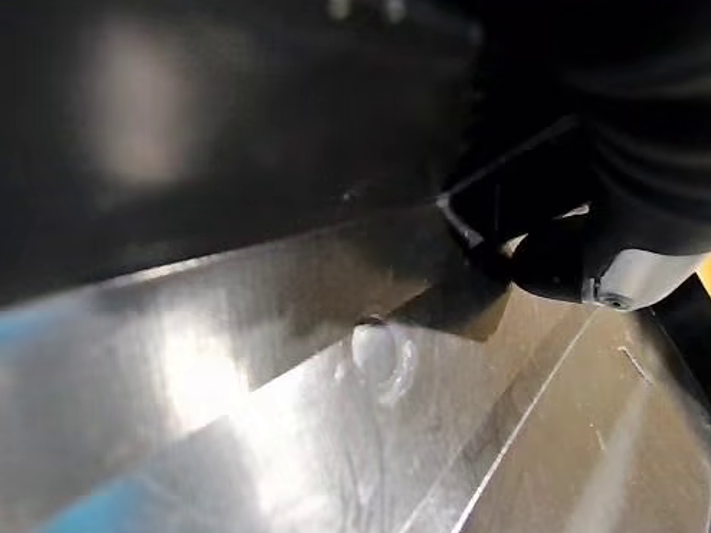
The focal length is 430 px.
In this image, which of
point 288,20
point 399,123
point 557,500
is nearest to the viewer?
point 288,20

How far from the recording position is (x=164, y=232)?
64mm

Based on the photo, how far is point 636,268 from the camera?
7.5 centimetres

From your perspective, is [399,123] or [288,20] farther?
[399,123]

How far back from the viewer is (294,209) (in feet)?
0.26

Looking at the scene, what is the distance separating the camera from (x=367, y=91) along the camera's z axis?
0.07 m

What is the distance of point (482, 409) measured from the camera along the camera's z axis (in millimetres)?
99

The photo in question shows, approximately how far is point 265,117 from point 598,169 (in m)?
0.05

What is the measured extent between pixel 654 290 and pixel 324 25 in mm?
71

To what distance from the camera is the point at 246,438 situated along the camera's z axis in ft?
0.22

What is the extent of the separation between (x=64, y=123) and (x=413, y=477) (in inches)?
3.11

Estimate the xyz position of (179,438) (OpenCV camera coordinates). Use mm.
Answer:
(-25, 25, 62)

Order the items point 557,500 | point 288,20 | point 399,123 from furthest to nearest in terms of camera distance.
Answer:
point 557,500 > point 399,123 > point 288,20

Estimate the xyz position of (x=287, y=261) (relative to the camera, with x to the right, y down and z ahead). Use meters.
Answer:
(-0.012, -0.001, 0.078)

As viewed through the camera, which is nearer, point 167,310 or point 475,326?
point 167,310

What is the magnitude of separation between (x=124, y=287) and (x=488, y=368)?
0.262 feet

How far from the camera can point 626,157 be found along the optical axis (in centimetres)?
5.8

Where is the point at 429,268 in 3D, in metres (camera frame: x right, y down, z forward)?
(0.017, 0.001, 0.099)

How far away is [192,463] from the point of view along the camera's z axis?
6.2 centimetres

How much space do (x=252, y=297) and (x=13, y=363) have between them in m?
0.03

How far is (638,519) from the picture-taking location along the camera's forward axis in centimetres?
11.3
